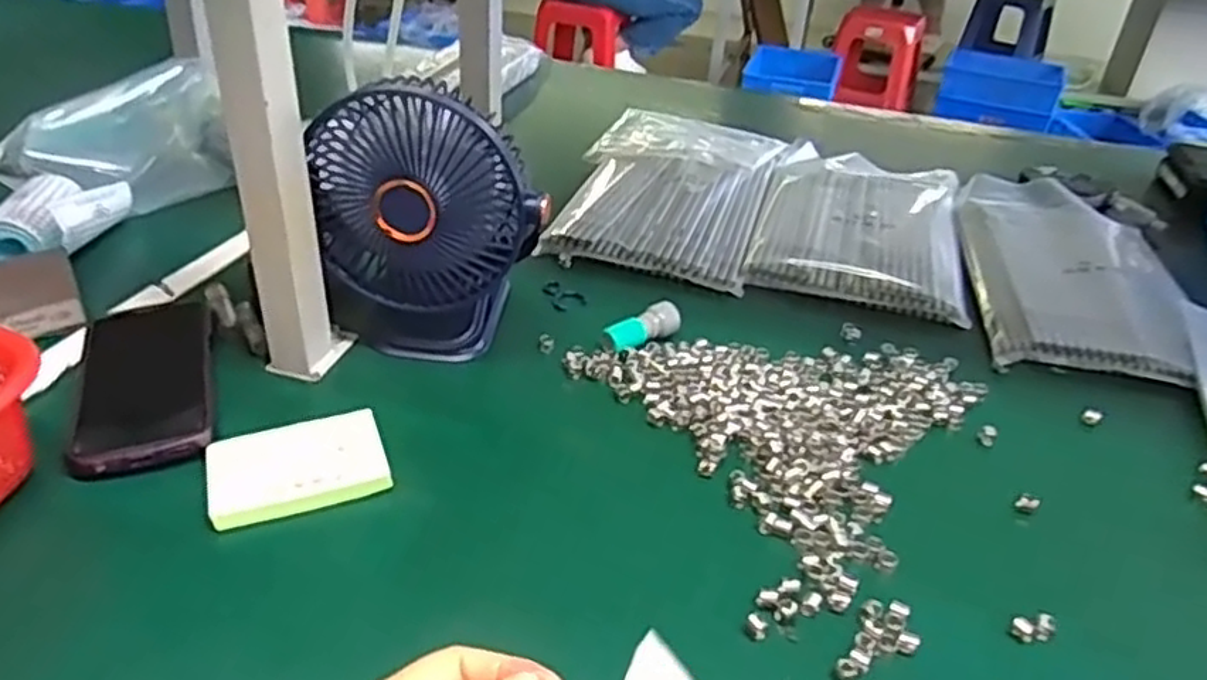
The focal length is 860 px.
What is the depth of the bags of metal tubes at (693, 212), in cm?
85.6
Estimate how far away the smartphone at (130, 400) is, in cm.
55.7
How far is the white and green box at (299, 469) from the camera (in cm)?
49.7
